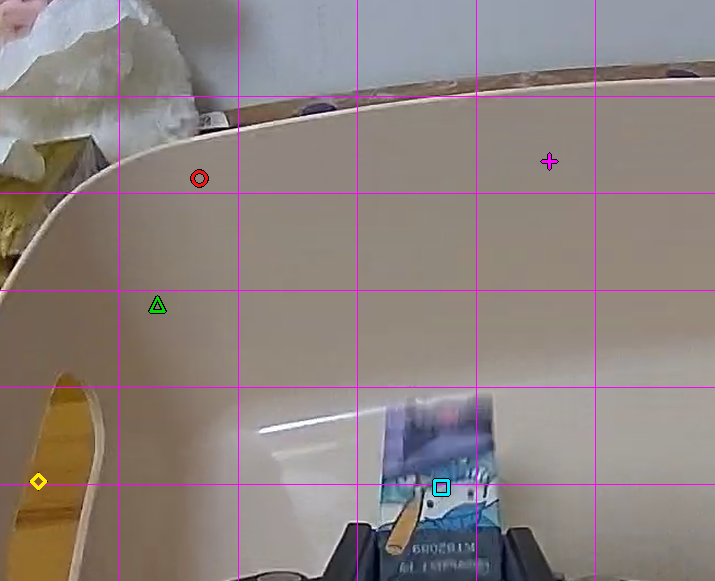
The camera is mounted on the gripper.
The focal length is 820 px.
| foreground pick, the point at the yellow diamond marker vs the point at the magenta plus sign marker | point at the magenta plus sign marker |
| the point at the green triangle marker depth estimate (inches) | 10 |
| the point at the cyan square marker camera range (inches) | 6 |
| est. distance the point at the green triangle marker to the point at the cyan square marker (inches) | 6 |
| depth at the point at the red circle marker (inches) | 10 |
